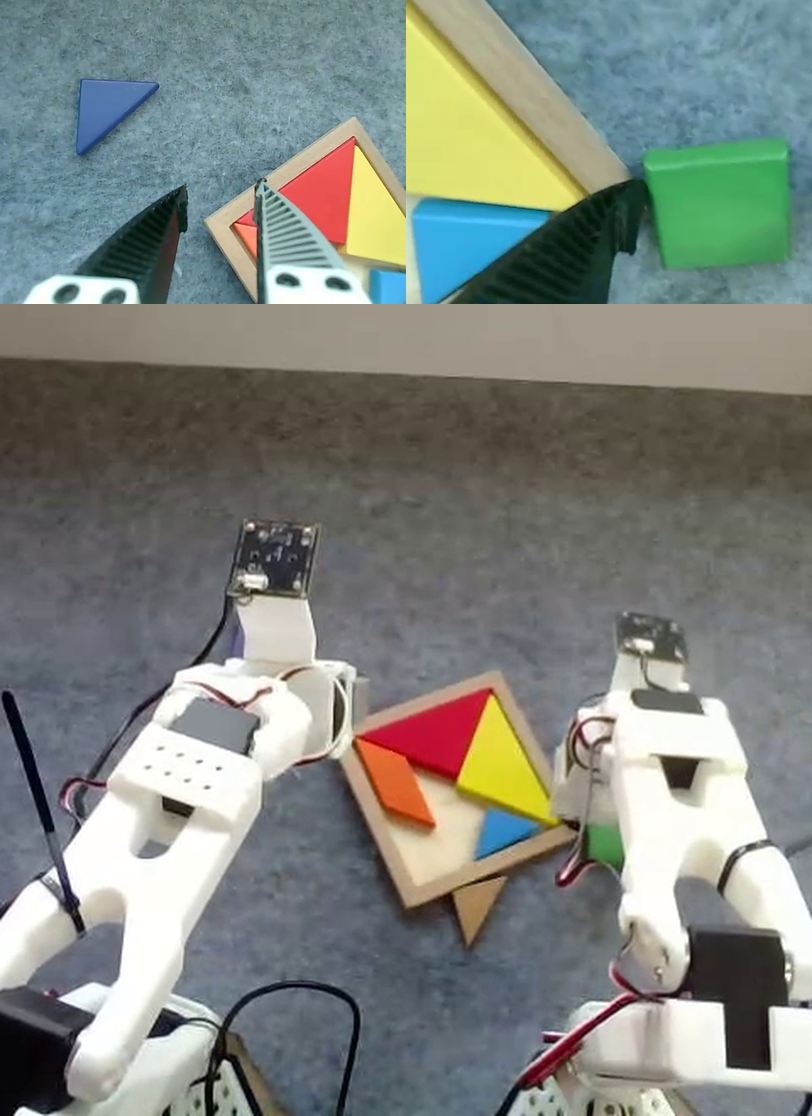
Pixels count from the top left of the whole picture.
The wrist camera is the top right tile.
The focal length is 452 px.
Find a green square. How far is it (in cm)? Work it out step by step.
Location: (721, 202)
Opposite edges: (653, 210), (788, 198)
Apparent size = sqrt((788 - 653)**2 + (210 - 198)**2) = 136 px
Real size ~ 3.4 cm
Distance = focal length * real size / apparent size = 452 * 3.4 / 136 = 11.3 cm
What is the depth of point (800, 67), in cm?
10.7
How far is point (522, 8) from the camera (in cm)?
10.4
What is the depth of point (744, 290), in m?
0.138
